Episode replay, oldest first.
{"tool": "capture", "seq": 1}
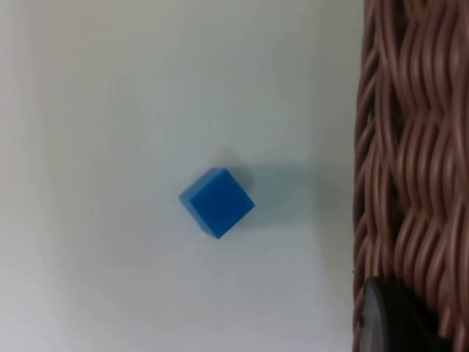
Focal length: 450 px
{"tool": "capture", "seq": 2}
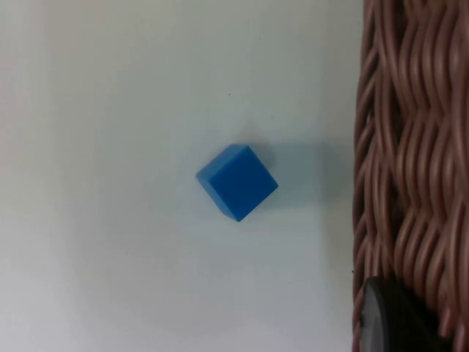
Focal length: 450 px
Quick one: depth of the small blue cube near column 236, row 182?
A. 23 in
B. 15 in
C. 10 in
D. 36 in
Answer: C.
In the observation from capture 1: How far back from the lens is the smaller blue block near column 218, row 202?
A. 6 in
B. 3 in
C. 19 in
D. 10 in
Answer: D.
